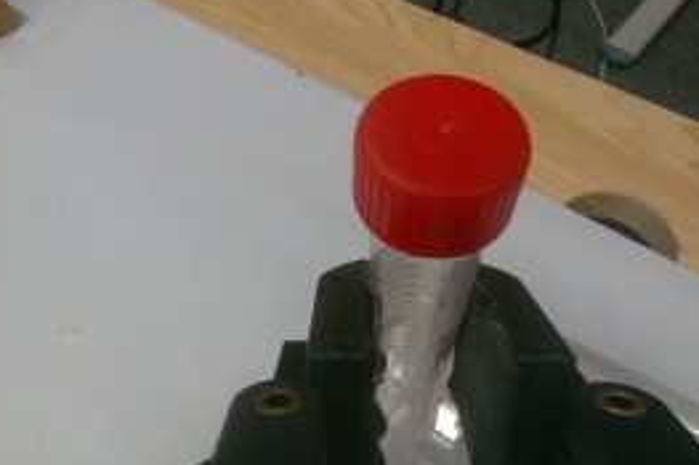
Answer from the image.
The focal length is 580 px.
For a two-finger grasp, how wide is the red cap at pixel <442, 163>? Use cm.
1.6 cm
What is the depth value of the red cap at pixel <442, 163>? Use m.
0.054 m
